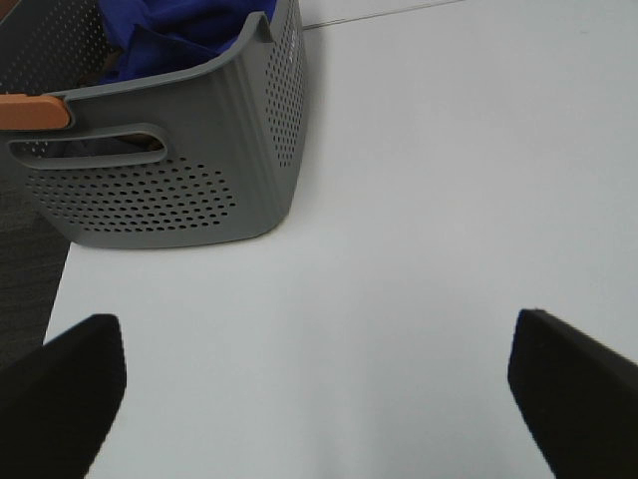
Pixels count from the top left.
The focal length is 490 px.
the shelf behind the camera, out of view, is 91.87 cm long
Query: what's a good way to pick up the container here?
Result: grip it by the rim or handle opening
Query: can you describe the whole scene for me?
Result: a grey perforated basket with bright blue fabric inside sits at the top left of a plain white surface, with an orange piece on its edge. the rest of the surface is mostly empty. two black gripper fingers poke in from the bottom corners.
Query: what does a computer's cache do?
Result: it keeps often-used data close at hand so it can be fetched faster.
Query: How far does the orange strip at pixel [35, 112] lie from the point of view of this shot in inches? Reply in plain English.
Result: Somewhere near 12.7 inches.
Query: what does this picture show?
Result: it shows a mostly bare white tabletop with a grey plastic basket holding blue cloth in one corner, seen from between two black gripper fingers.
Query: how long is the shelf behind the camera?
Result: 91.87 cm
